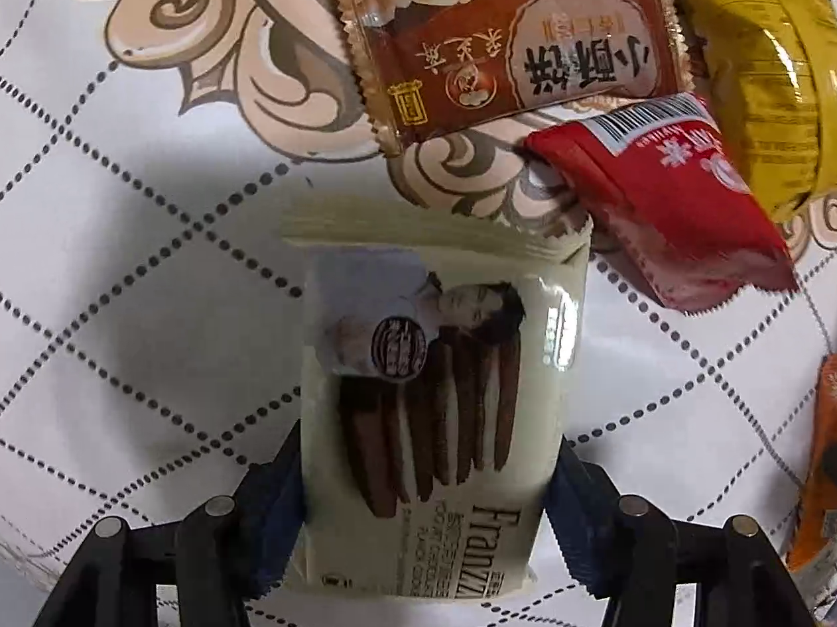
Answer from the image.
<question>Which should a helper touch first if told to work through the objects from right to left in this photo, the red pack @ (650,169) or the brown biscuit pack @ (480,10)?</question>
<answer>the red pack</answer>
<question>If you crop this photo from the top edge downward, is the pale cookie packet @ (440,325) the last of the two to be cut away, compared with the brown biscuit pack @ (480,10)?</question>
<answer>yes</answer>
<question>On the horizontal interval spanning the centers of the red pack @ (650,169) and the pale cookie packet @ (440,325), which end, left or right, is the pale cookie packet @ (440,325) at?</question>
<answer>left</answer>
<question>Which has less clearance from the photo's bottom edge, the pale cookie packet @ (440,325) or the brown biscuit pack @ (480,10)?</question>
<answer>the pale cookie packet</answer>
